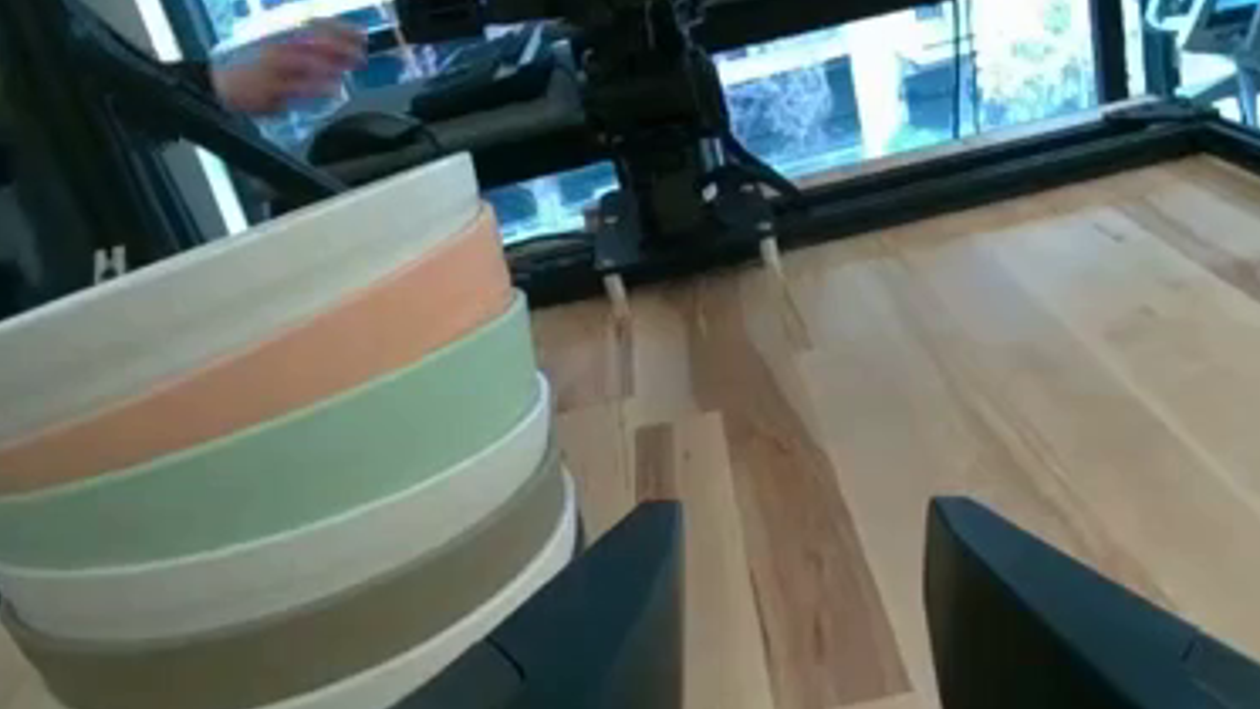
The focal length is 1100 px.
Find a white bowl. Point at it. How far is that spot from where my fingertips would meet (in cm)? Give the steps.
Where the fingertips would meet: at (820, 543), depth: about 10.9 cm
White bowl: at (109, 339), depth: about 22.1 cm
Ahead = object depth - fingertip depth = 22.1 - 10.9 = 11.2 cm
Right of the fingertips: about -13.3 cm
Down from the fingertips: about -2.2 cm
Distance = sqrt(ahead^2 + right^2 + down^2) = sqrt(11.2^2 + (-13.3)^2 + (-2.2)^2) = 17.5 cm
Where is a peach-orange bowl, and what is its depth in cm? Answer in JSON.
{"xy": [434, 302], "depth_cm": 25.8}
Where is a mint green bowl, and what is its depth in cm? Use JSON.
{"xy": [380, 437], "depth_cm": 24.7}
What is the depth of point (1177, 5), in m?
3.392
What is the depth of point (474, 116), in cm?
118.3
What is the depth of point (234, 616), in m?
0.239
